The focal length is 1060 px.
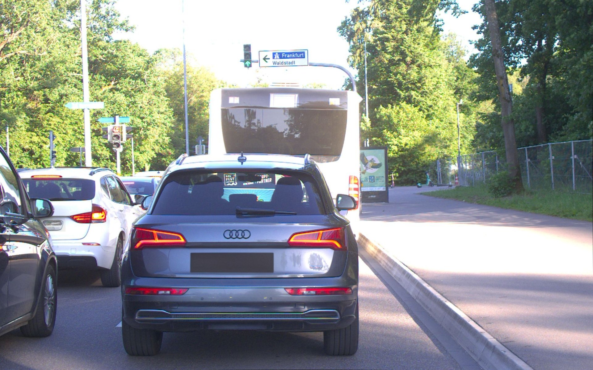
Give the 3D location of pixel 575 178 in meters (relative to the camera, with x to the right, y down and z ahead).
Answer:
(11.32, -0.10, 42.68)

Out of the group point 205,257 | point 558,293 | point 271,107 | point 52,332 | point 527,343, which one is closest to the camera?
point 205,257

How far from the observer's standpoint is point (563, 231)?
20749 mm

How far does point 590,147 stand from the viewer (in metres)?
39.7

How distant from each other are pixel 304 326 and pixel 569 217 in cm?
1895

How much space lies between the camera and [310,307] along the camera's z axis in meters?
7.61

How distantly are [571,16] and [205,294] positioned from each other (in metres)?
34.2

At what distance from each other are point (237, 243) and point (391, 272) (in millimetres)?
8300

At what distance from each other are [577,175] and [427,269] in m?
27.7

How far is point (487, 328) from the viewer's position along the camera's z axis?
9121 millimetres

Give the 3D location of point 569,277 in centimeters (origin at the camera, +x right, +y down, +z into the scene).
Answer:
(328, 115, 1263)

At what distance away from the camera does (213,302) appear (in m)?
7.61

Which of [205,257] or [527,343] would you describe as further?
[527,343]

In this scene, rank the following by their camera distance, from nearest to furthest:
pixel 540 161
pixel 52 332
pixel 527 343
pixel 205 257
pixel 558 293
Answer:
pixel 205 257 → pixel 527 343 → pixel 52 332 → pixel 558 293 → pixel 540 161

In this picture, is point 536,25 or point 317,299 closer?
point 317,299

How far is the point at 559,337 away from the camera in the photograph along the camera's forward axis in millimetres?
8397

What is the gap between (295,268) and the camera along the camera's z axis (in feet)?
25.3

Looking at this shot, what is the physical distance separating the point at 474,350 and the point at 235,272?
2370mm

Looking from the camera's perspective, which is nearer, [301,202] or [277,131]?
[301,202]

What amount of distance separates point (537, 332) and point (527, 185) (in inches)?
1209

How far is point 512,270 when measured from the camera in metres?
13.6

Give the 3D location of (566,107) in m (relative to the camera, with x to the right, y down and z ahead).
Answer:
(13.72, -3.68, 53.39)

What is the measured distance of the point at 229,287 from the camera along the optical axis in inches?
303
